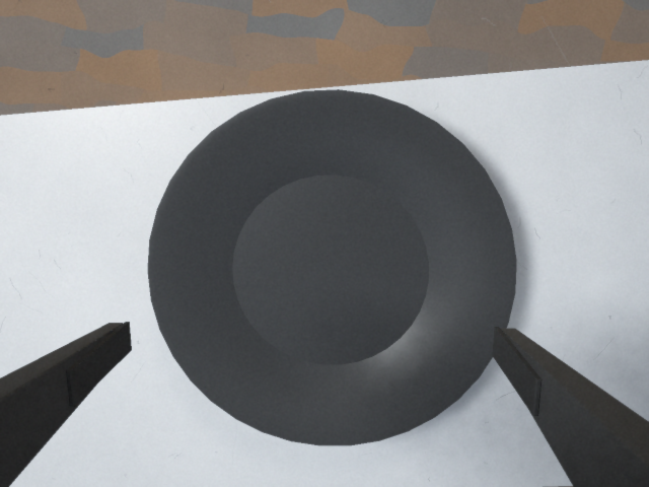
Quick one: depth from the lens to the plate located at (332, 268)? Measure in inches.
Around 9 inches
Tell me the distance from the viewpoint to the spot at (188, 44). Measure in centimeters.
Around 22 centimeters
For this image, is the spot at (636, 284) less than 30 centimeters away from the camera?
Yes
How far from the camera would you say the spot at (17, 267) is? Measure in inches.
Around 10 inches
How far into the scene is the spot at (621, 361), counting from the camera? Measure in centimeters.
Around 24 centimeters
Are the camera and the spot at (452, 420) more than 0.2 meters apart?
Yes
